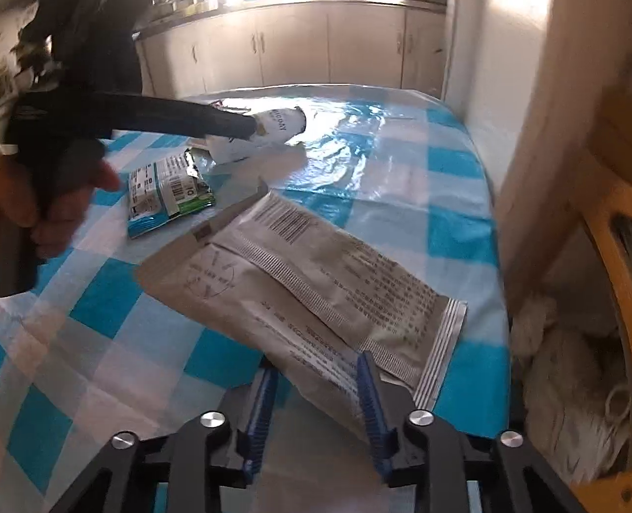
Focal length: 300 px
I need to know if the large grey printed pouch at (x=308, y=289) is closer than 8 inches to the camera. (yes/no) Yes.
Does the spot at pixel (x=342, y=490) or the spot at pixel (x=474, y=209) sit farther from the camera? spot at pixel (x=474, y=209)
Say how much deeper the spot at pixel (x=464, y=229) sits than the spot at pixel (x=458, y=333). I need it in inches. Round it. Number only. 2
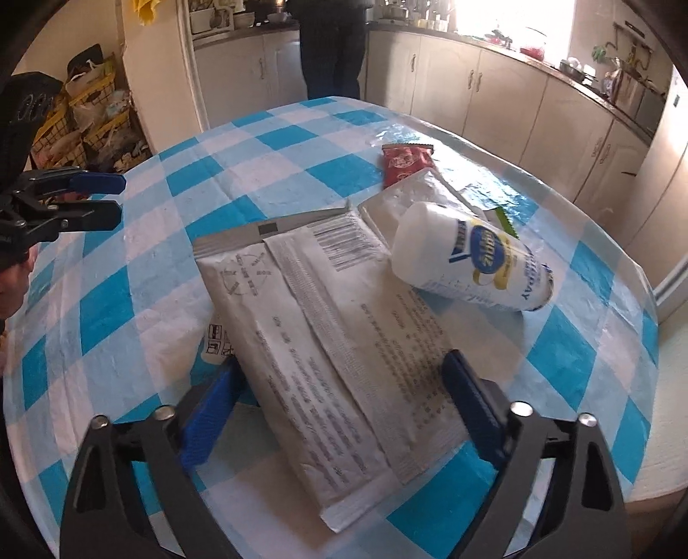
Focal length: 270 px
I need to know if the white bottle at (x=473, y=267) is closer than 7 inches to the camera. (yes/no) Yes.
